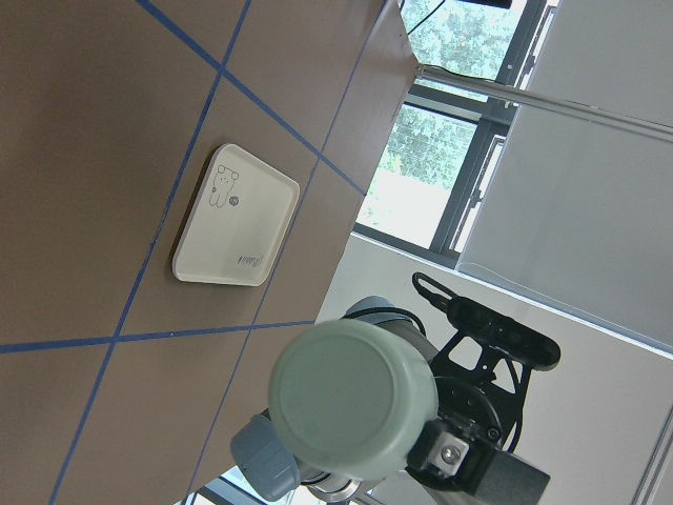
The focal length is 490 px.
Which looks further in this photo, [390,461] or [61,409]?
[61,409]

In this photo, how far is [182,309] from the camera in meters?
0.791

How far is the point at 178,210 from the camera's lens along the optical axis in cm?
69.0

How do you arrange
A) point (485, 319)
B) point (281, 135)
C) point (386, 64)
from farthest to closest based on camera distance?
point (386, 64) → point (281, 135) → point (485, 319)

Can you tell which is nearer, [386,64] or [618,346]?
[386,64]

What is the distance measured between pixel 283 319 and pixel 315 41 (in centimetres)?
63.6

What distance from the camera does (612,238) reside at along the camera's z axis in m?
2.167

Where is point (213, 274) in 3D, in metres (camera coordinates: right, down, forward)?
(-0.209, 0.033, 0.832)

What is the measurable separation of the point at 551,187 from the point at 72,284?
2.174 metres

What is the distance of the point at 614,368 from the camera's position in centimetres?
209.5

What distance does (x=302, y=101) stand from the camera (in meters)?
0.886

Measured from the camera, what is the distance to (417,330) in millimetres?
505

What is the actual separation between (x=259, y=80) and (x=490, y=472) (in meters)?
0.654

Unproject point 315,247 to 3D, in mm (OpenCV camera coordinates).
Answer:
(-51, -17, 1209)

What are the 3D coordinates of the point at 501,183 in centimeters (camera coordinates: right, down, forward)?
(79.3, -34.3, 235.5)

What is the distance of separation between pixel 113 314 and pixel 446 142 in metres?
2.332

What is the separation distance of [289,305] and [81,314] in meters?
0.635

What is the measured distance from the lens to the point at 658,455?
4.616ft

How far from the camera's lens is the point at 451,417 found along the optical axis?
34.9 centimetres

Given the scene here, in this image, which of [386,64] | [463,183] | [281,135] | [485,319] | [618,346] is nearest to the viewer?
[485,319]

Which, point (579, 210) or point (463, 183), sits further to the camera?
point (463, 183)

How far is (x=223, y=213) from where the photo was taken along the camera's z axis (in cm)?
79.1

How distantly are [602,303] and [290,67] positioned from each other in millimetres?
1920
